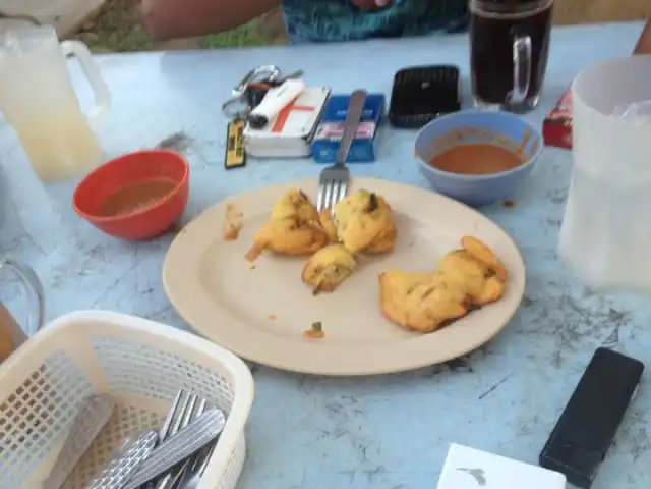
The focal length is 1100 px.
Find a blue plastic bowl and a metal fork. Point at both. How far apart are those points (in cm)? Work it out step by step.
Blue plastic bowl: at (482, 133), depth ≈ 91.8 cm
Metal fork: at (339, 169), depth ≈ 91.6 cm
Offset across the image ≈ 12.4 cm
Depth offset = 91.8 − 91.6 = 0.2 cm
Total distance = √(offset across the image² + depth offset²) = √(12.4² + 0.2²) = 12.4 cm
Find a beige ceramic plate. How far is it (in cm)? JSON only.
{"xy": [343, 313], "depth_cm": 80.1}
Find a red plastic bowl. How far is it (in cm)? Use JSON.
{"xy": [131, 176], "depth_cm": 91.8}
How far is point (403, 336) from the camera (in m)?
0.774
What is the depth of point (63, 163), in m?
0.980
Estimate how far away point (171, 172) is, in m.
0.917
